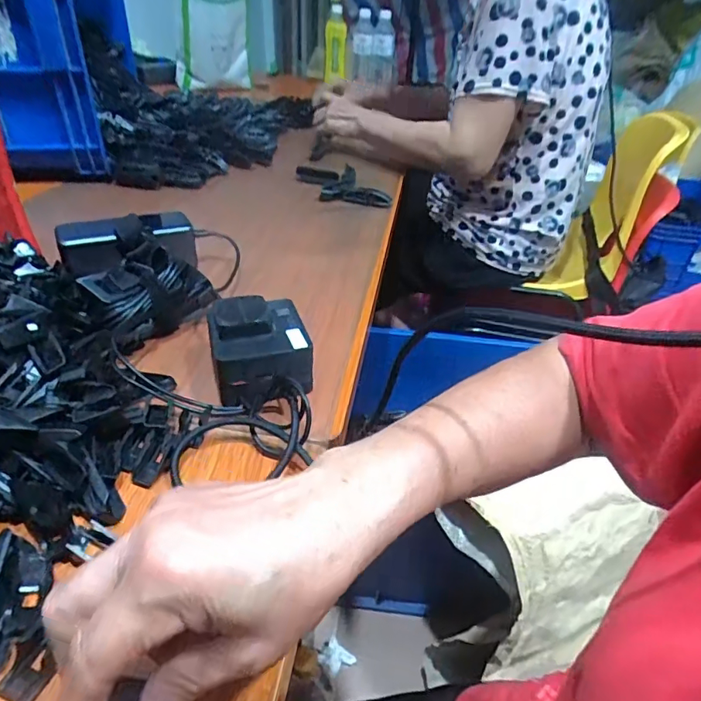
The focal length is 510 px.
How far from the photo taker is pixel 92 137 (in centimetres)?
75.1

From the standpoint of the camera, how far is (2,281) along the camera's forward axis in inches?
15.55

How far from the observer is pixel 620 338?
18.7 cm

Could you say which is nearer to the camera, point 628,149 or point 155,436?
point 155,436

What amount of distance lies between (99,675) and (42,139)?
79.0 cm

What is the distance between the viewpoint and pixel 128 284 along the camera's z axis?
41.8 centimetres

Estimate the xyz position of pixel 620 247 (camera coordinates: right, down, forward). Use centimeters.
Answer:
(49.0, -18.8, 92.2)

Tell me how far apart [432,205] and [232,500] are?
3.049ft

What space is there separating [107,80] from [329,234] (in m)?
0.613

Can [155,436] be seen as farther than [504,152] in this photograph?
No

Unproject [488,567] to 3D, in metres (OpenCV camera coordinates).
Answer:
(0.160, 0.251, 0.587)

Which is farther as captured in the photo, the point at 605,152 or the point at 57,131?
the point at 605,152

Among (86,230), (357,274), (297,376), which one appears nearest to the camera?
(297,376)

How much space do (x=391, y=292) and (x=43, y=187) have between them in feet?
2.035

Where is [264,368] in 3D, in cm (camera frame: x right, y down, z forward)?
(-6.4, 1.4, 37.9)

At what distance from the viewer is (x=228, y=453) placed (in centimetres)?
34.8

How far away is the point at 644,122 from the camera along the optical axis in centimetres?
108.0

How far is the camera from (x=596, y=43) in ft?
2.799

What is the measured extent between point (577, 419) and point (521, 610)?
335 millimetres

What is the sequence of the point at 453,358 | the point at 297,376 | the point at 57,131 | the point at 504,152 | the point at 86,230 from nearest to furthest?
the point at 297,376 < the point at 86,230 < the point at 57,131 < the point at 504,152 < the point at 453,358

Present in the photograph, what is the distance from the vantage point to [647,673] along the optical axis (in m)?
0.199

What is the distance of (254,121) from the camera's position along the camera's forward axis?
3.416ft

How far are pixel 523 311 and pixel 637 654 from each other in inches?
33.79
